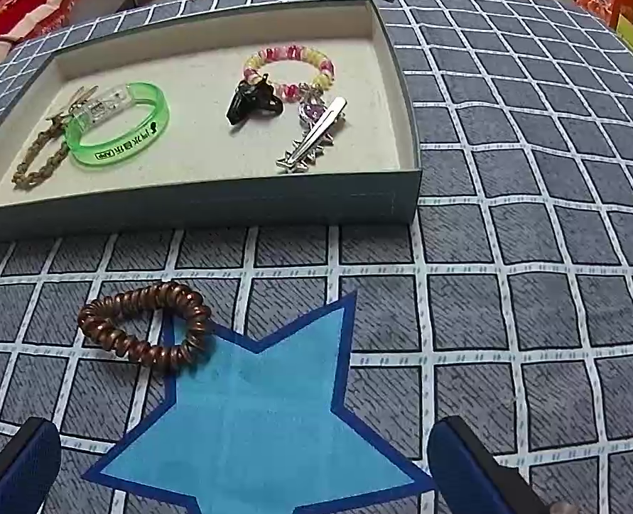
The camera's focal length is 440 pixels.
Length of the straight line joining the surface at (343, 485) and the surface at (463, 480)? 69 millimeters
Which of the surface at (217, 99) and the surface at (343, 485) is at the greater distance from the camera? The surface at (217, 99)
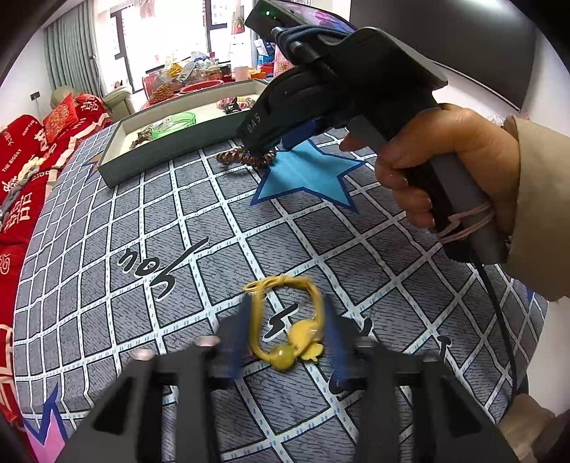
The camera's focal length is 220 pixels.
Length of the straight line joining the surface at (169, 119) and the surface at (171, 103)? 86 millimeters
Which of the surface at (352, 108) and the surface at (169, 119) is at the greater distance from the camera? The surface at (169, 119)
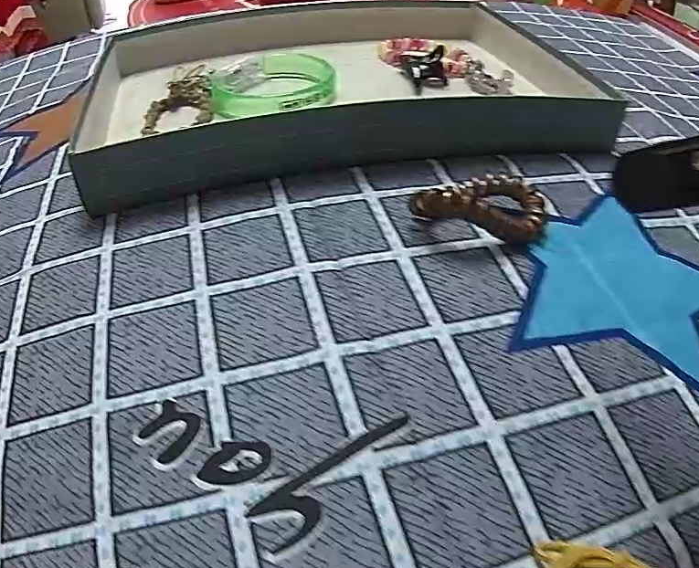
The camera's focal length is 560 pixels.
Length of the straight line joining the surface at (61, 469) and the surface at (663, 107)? 451 millimeters
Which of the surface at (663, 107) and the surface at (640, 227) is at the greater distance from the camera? The surface at (663, 107)
